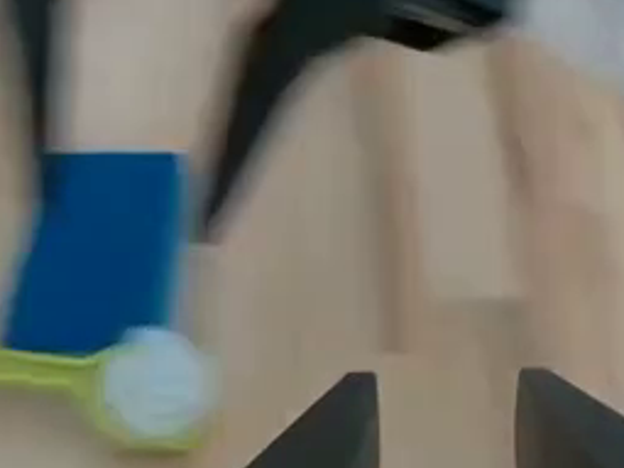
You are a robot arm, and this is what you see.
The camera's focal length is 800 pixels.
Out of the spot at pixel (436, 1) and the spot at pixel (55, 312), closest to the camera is the spot at pixel (436, 1).
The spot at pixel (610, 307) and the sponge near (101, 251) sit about 21.7 cm from each other.
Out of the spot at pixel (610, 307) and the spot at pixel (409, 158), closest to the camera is the spot at pixel (610, 307).
